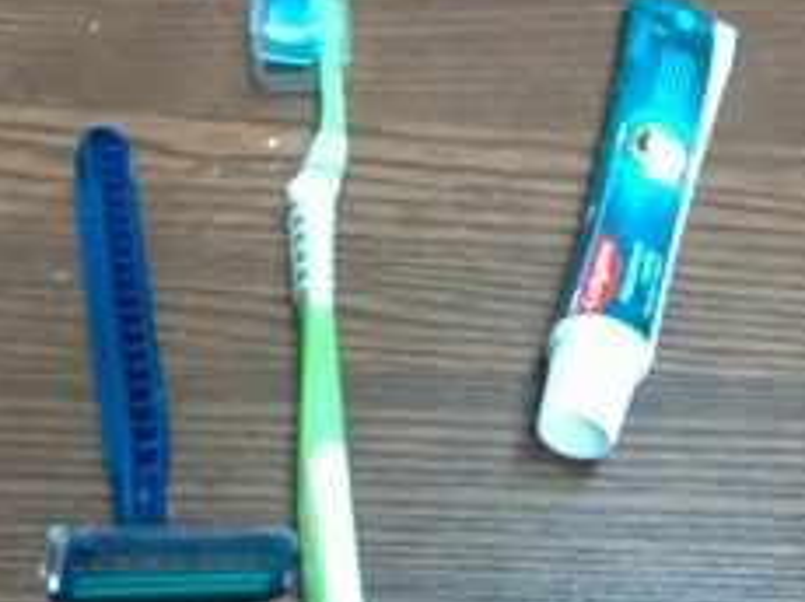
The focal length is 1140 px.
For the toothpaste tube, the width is 2.1 cm.
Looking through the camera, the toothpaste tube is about 29.3 cm away.
